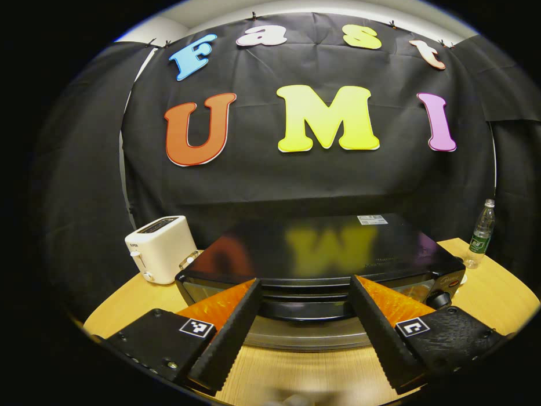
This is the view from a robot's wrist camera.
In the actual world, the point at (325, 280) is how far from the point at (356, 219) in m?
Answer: Roughly 0.172 meters
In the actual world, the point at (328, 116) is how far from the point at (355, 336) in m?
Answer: Roughly 0.588 meters
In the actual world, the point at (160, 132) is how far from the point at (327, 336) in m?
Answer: Roughly 0.797 meters
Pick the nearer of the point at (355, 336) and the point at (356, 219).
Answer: The point at (355, 336)
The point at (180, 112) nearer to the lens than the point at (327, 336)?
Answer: No
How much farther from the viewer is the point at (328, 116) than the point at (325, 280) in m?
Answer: Roughly 0.344 meters
